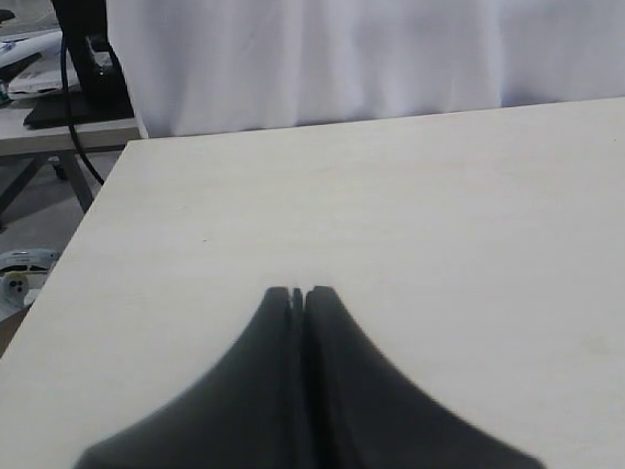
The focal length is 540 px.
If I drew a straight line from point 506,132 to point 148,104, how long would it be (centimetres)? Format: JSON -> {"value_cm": 41.8}
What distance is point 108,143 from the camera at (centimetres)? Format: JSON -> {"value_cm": 70.3}
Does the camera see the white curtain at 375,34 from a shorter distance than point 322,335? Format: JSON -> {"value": false}
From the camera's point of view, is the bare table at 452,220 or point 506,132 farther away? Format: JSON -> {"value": "point 506,132"}
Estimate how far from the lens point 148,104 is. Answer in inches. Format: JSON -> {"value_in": 25.0}
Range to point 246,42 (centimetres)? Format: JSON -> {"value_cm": 59.5}
